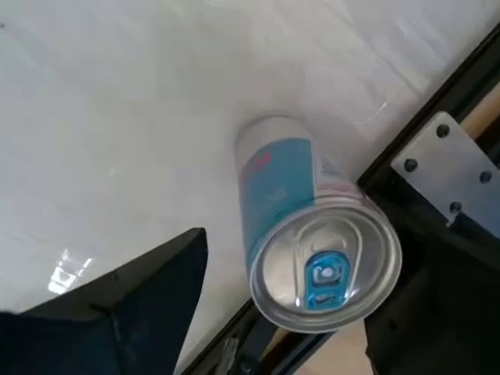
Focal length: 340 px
Going to the metal bracket located at (466, 178) after the blue-and-silver canned beverage located at (309, 245), would the gripper head right or left? right
If you numbered the metal bracket located at (466, 178) and the blue-and-silver canned beverage located at (309, 245) from left to right, which would get number 1: the blue-and-silver canned beverage located at (309, 245) or the metal bracket located at (466, 178)? the blue-and-silver canned beverage
If a background remover erased everything farther away than the nearer of the blue-and-silver canned beverage located at (309, 245) and the metal bracket located at (466, 178), would the blue-and-silver canned beverage located at (309, 245) survive? yes
With equal real widths, which would appear narrower in the image: the metal bracket located at (466, 178) or the blue-and-silver canned beverage located at (309, 245)? the metal bracket
